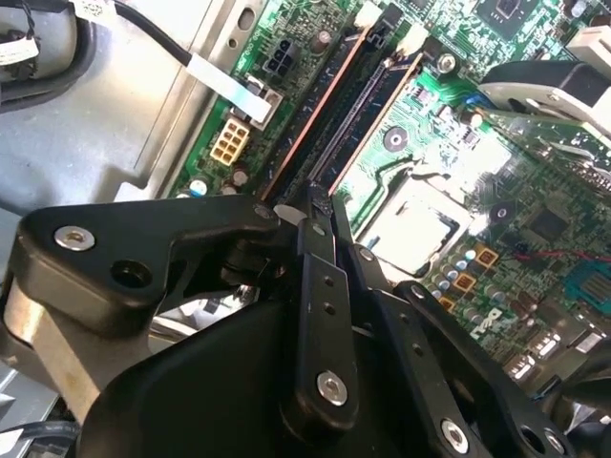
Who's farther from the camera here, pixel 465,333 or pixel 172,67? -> pixel 172,67
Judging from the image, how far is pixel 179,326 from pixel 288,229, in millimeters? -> 132 mm
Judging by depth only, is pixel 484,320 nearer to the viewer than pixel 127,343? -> no
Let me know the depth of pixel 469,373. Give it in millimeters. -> 93 mm
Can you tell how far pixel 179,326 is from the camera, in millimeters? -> 218 mm
